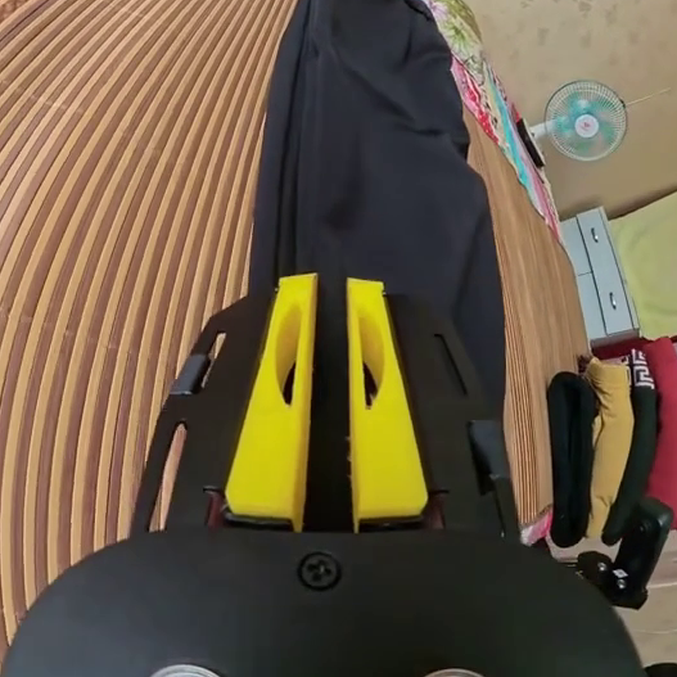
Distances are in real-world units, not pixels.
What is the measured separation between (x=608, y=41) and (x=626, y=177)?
110.3 centimetres

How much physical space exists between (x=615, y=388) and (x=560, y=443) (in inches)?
6.26

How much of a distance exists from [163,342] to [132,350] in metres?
0.016

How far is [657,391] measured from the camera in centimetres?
56.8

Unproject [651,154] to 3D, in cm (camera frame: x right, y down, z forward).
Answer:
(202.2, -108.8, 158.9)

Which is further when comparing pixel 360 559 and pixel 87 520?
pixel 87 520

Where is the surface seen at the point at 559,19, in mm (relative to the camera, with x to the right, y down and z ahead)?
(969, -1322, 981)

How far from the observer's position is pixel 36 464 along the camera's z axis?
0.369ft

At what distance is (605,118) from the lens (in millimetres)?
1154

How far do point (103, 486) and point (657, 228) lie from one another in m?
3.040

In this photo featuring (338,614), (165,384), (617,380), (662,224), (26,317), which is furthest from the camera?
(662,224)

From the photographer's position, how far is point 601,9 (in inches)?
34.20

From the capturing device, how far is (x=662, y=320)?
1.844 metres

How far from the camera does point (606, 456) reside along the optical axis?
0.591 m

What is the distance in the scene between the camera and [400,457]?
74 mm

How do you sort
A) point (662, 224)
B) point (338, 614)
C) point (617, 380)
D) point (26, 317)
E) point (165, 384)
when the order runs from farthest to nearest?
point (662, 224), point (617, 380), point (165, 384), point (26, 317), point (338, 614)

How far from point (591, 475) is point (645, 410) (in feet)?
0.551

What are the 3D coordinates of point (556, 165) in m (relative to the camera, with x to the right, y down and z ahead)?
(1.362, -1.028, 1.830)

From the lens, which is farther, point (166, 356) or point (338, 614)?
point (166, 356)

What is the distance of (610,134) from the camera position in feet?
3.941

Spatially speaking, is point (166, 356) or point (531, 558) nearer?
point (531, 558)

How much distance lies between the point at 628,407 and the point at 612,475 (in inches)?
5.46

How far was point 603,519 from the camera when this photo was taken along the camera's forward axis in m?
0.572
